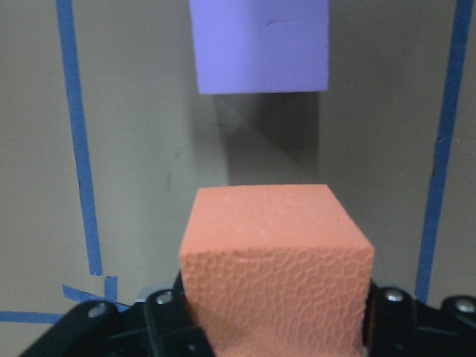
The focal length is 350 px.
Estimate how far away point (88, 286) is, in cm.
26.2
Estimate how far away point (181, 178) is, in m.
0.24
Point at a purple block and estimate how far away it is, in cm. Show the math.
Pixel: (258, 46)
Edge pixels: (195, 47), (327, 47)
Apparent size = 327 − 195 = 132 px
Physical size ≈ 5.9 cm
Distance = focal length × physical size ÷ apparent size = 350 × 5.9 ÷ 132 = 15.6 cm
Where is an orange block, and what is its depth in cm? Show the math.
Pixel: (277, 258)
Edge pixels: (181, 271), (370, 271)
Apparent size = 370 − 181 = 189 px
Physical size ≈ 5.9 cm
Distance = focal length × physical size ÷ apparent size = 350 × 5.9 ÷ 189 = 10.9 cm
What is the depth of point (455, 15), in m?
0.21
